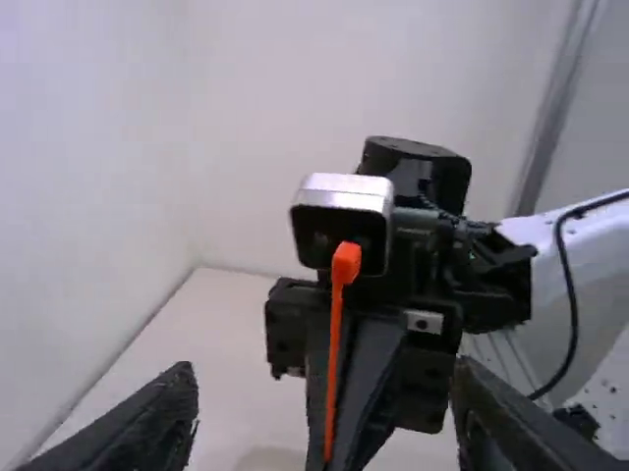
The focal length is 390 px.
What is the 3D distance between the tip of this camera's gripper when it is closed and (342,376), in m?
0.063

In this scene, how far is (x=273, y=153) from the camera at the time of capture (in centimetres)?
90.9

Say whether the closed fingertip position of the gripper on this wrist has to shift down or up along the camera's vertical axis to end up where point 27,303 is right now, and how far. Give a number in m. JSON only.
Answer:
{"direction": "down", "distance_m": 0.052}

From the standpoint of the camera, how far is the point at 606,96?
73.4 centimetres

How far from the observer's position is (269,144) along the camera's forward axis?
90.1 centimetres

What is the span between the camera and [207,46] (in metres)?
0.828

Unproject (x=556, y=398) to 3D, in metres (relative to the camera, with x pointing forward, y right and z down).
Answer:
(0.690, 0.425, 0.291)

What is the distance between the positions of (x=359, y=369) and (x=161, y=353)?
681mm

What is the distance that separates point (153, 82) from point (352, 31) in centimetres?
41.1

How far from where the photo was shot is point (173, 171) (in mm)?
867

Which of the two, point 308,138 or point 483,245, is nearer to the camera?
point 483,245

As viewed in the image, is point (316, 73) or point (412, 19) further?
point (316, 73)

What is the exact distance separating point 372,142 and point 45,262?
515 millimetres

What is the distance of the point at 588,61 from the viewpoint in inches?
28.70

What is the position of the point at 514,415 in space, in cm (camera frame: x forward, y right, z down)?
(6.5, 3.3, 3.0)

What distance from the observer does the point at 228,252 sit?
3.391 feet

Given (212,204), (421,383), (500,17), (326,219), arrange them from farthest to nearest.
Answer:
(212,204), (500,17), (421,383), (326,219)

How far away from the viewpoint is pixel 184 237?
3.152 feet

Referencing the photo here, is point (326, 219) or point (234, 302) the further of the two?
point (234, 302)

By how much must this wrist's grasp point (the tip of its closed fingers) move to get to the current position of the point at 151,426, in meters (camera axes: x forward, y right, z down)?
(-0.025, -0.032, 0.000)

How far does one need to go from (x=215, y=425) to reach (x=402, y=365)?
0.512m

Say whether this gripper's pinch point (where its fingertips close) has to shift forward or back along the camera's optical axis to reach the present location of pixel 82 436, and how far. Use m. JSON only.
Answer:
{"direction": "back", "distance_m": 0.035}

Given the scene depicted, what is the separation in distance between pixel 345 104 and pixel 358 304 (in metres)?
0.737

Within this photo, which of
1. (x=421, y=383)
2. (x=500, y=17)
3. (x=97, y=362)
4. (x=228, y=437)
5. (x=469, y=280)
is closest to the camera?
(x=421, y=383)

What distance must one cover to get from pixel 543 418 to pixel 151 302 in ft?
2.904

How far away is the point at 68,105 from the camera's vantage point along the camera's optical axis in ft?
1.765

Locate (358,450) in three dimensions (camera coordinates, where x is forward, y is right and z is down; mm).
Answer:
(159, 15, 88)
